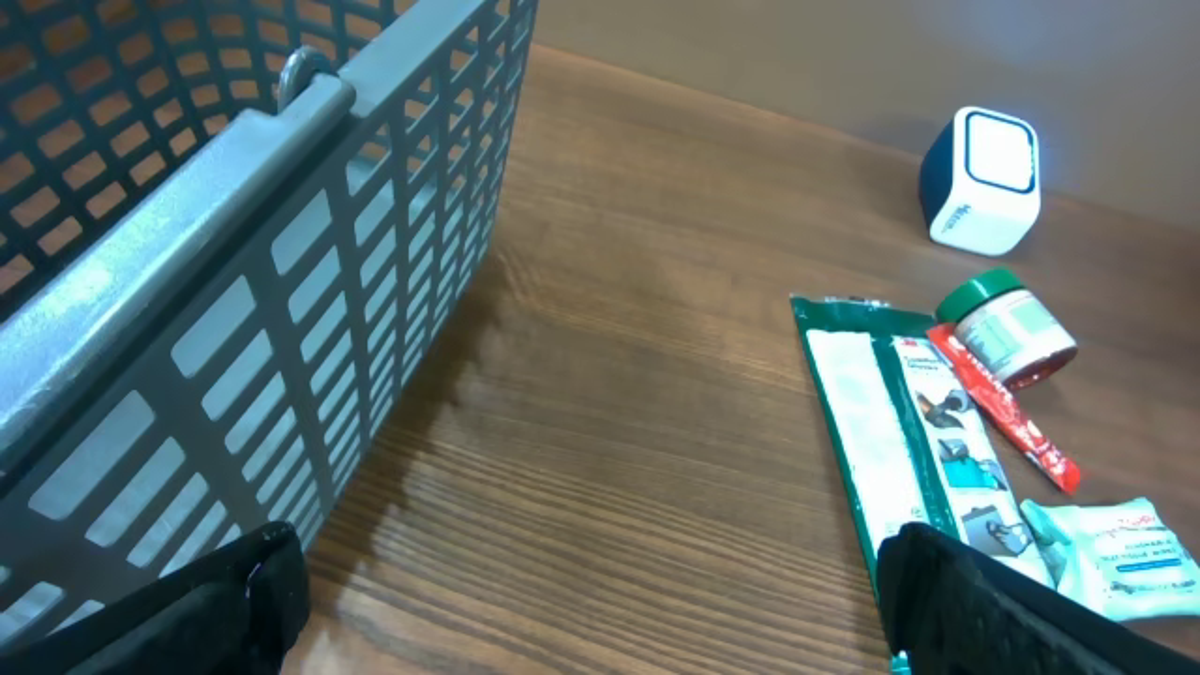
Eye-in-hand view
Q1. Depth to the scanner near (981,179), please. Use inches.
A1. Approximately 22.5 in.

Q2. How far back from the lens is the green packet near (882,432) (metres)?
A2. I'd estimate 0.443 m.

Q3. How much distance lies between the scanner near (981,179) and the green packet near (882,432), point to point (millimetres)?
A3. approx 298 mm

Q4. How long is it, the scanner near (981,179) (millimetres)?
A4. It's 145 mm long.

